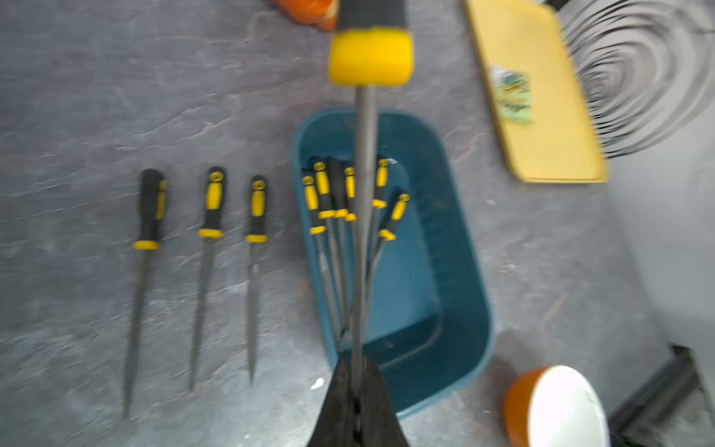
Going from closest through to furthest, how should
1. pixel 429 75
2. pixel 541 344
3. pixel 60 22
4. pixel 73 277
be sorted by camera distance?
pixel 73 277
pixel 60 22
pixel 541 344
pixel 429 75

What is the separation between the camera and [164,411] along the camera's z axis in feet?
0.618

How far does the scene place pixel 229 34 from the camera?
0.278 metres

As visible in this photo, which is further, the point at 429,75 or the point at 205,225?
the point at 429,75

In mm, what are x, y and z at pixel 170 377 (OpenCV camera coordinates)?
(-144, 110, 194)

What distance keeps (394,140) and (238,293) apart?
0.219 m

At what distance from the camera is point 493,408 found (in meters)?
0.293

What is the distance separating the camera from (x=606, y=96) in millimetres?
540

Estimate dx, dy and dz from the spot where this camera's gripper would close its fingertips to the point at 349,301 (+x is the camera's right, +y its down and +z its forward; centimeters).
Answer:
(-0.6, 2.1, 15.6)

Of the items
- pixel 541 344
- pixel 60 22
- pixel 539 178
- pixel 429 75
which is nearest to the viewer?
pixel 60 22

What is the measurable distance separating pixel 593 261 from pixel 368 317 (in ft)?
1.432

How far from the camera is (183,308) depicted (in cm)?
20.7

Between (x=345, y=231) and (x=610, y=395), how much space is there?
0.465m

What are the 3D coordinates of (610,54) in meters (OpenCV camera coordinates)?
(0.540, -0.340, 0.527)

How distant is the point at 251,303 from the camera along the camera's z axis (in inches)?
8.85

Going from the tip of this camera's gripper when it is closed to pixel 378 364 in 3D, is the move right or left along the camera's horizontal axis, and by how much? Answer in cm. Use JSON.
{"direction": "right", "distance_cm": 2.4}

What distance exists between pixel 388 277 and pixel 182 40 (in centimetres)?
31.8

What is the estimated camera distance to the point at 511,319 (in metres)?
0.334

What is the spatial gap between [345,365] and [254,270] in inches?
6.75

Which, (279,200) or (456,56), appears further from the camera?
(456,56)

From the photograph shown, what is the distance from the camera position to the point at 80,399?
17.4 cm

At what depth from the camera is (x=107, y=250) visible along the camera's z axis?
19.7 cm

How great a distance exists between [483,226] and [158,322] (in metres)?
0.379

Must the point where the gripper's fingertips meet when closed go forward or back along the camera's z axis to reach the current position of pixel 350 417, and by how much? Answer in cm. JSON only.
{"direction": "back", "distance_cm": 2.9}

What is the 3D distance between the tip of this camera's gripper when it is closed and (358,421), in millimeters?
24

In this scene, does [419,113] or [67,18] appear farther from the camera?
[419,113]

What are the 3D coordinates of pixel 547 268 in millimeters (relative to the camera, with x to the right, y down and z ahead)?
(295, 61, 382)
